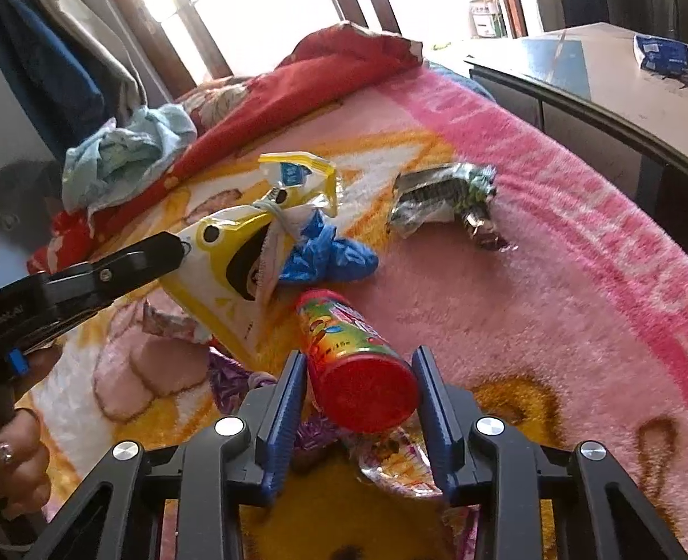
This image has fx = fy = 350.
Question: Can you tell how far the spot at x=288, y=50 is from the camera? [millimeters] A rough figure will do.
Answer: 1348

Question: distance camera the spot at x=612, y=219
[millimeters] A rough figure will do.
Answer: 167

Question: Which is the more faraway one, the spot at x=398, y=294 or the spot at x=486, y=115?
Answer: spot at x=486, y=115

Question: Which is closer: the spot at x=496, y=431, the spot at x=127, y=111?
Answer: spot at x=496, y=431

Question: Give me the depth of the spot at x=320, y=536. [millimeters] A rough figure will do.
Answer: 125

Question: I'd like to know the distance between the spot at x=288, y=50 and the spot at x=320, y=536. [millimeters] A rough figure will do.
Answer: 1701

